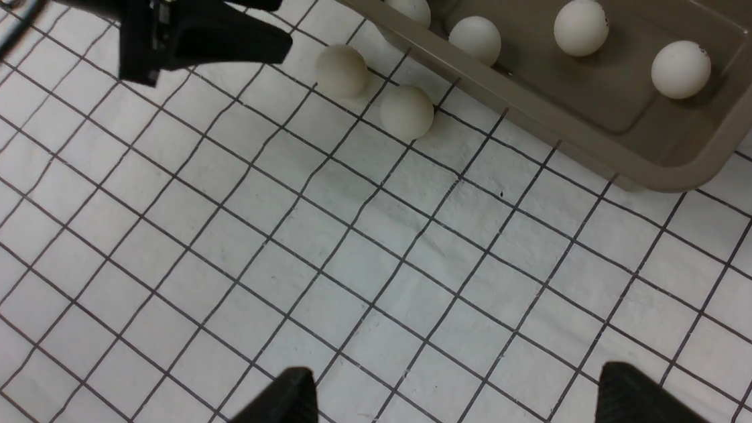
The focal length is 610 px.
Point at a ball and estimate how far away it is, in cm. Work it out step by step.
Pixel: (681, 61)
Edges: (681, 41), (681, 98)
Apparent span = 98 - 41 = 57 px
Real span ≈ 4.0 cm
Depth = focal length * real span / apparent span = 610 * 4.0 / 57 = 42.8 cm
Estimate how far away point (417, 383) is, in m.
0.412
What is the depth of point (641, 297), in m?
0.416
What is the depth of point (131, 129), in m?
0.488
